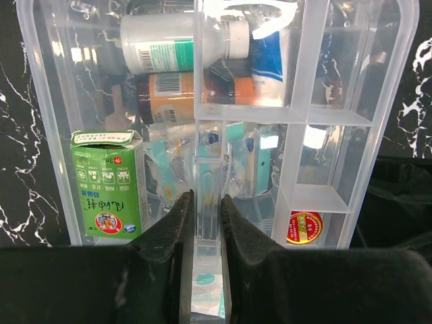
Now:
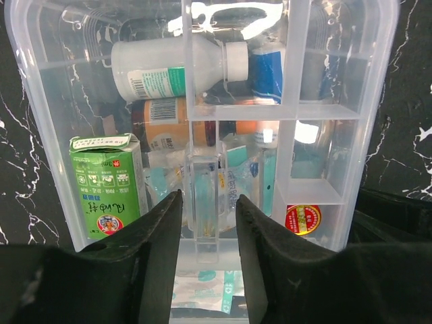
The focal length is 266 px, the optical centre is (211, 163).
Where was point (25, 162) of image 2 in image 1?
[26, 136]
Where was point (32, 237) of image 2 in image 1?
[31, 214]
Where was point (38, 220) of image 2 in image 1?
[38, 196]
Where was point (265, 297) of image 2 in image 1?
on the gripper
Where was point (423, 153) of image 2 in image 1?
[406, 128]
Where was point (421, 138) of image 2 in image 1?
[404, 113]
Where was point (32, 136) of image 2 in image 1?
[33, 110]
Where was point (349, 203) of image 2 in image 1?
moved
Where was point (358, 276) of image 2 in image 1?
on the gripper
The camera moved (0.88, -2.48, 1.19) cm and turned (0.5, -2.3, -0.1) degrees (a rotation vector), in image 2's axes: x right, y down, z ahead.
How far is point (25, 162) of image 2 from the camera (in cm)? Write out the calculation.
In image 1: (26, 136)
Lens distortion: small
Corrected for the turn = (26, 136) rotated by (-0.5, 2.3, 0.1) degrees = (42, 139)
Disparity in y = 139 − 162 = -23 px
Pixels from centre = 139 − 163 = -24 px
Depth = (focal length × move down − pixels from centre × move ahead) ÷ disparity = (266 × (-2.48) − (-24) × 1.19) ÷ (-23) = (-659.68 − (-28.56)) ÷ (-23) = -631.12 ÷ (-23) = 27.4 cm
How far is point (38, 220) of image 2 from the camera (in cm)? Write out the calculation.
In image 1: (38, 196)
Lens distortion: small
Corrected for the turn = (38, 196) rotated by (-0.5, 2.3, 0.1) degrees = (53, 197)
Disparity in y = 197 − 220 = -23 px
Pixels from centre = 197 − 163 = 34 px
Depth = (focal length × move down − pixels from centre × move ahead) ÷ disparity = (266 × (-2.48) − 34 × 1.19) ÷ (-23) = (-659.68 − 40.46) ÷ (-23) = -700.14 ÷ (-23) = 30.4 cm
